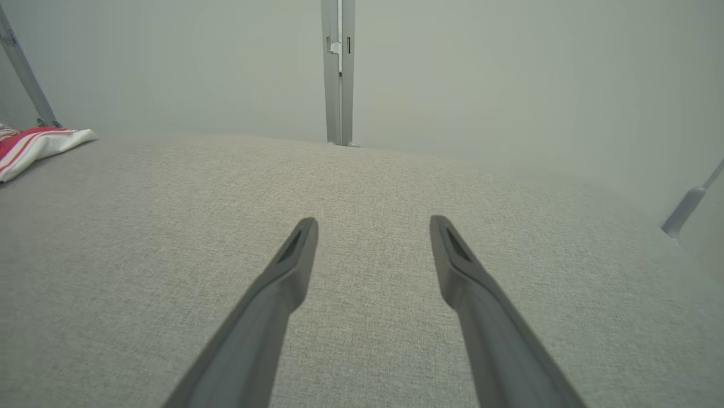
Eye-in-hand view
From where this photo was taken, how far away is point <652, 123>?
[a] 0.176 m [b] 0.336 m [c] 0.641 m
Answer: c
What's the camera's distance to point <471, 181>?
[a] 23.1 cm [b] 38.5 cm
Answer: b
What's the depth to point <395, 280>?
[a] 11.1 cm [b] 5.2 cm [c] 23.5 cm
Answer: c
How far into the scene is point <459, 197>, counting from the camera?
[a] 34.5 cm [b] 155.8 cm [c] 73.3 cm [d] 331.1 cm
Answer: a
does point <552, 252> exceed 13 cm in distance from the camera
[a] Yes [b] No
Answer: a
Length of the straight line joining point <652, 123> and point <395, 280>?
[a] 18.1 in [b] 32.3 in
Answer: b
